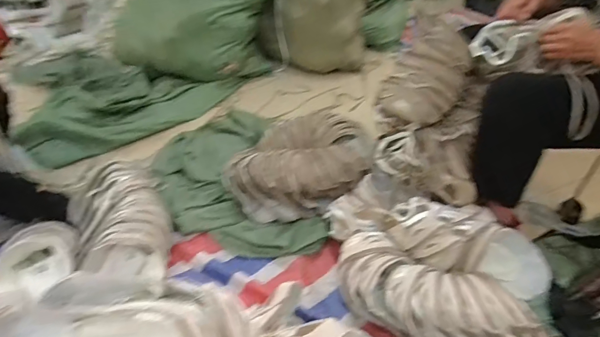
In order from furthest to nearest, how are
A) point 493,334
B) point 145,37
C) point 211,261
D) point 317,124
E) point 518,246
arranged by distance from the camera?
point 145,37, point 317,124, point 211,261, point 518,246, point 493,334

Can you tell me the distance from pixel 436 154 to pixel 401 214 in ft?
0.533

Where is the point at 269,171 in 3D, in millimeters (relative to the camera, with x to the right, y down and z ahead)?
(-85, 7, 1062)

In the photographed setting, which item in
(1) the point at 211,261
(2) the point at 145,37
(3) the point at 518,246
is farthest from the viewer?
(2) the point at 145,37

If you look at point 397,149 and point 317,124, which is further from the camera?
point 317,124

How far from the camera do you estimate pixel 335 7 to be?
160.9cm

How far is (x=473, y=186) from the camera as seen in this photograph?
902 millimetres

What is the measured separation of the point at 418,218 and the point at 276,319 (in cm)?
38.0

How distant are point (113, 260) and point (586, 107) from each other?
112.5 centimetres

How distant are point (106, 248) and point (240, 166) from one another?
39.5 centimetres

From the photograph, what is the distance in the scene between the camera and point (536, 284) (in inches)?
36.18

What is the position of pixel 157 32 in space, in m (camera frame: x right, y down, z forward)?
(-0.673, -0.647, 1.780)

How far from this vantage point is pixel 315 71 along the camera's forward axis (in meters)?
1.822

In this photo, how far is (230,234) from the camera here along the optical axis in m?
1.042

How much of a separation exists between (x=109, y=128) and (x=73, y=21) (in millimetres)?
1417

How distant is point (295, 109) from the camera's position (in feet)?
5.225

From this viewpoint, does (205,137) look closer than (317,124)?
No

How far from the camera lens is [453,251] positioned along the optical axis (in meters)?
0.842

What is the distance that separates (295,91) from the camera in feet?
5.619

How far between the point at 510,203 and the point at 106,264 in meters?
1.017

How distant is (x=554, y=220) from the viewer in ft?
3.731

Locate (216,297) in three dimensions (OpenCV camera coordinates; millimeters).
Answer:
(-88, 136, 396)

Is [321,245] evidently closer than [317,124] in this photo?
Yes
